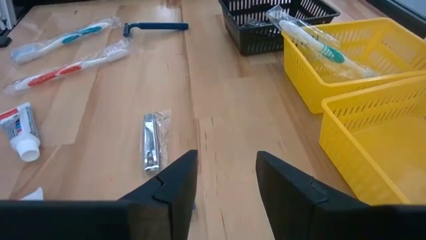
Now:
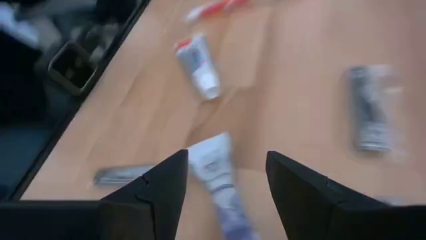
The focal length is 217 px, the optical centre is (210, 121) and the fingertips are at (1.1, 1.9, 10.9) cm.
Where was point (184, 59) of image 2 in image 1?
[5, 128]
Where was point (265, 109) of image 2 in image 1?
[83, 159]
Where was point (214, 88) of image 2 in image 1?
[33, 151]
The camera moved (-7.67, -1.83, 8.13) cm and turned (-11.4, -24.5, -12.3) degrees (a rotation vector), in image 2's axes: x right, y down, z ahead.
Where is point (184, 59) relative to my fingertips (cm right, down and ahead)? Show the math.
Same point in image 1: (5, 128)
Lens distortion: small
Corrected for the turn = (5, 128) rotated by (11.4, 24.5, 12.3) degrees = (139, 61)
Shift in x = 139 - 184 = -45 px
Pixels from centre = 139 - 210 = -71 px
Depth = (focal length * move right - pixels from centre * move ahead) / shift = (217 * (-7.67) - (-71) * 8.13) / (-45) = (-1664.39 - (-577.23)) / (-45) = -1087.16 / (-45) = 24.2 cm
Right of the camera = (x - centre x) * depth / focal length = (184 - 210) * 24.2 / 217 = -2.9 cm
Down from the camera = (y - centre y) * depth / focal length = (59 - 121) * 24.2 / 217 = -6.9 cm
Offset = (right, down, depth) - fingertips = (-2.9, -6.9, 24.2) - (1.1, 1.9, 10.9) = (-4.0, -8.8, 13.3) cm
Would the fingertips close on that exact spot? no
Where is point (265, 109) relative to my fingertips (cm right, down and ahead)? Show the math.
Same point in image 1: (83, 159)
Lens distortion: small
Corrected for the turn = (83, 159) rotated by (11.4, 24.5, 12.3) degrees = (188, 98)
Shift in x = 188 - 265 = -77 px
Pixels from centre = 188 - 210 = -22 px
Depth = (focal length * move right - pixels from centre * move ahead) / shift = (217 * (-7.67) - (-22) * 8.13) / (-77) = (-1664.39 - (-178.86)) / (-77) = -1485.53 / (-77) = 19.3 cm
Right of the camera = (x - centre x) * depth / focal length = (265 - 210) * 19.3 / 217 = 4.9 cm
Down from the camera = (y - centre y) * depth / focal length = (109 - 121) * 19.3 / 217 = -1.1 cm
Offset = (right, down, depth) - fingertips = (4.9, -1.1, 19.3) - (1.1, 1.9, 10.9) = (3.8, -3.0, 8.4) cm
Would the fingertips close on that exact spot? no
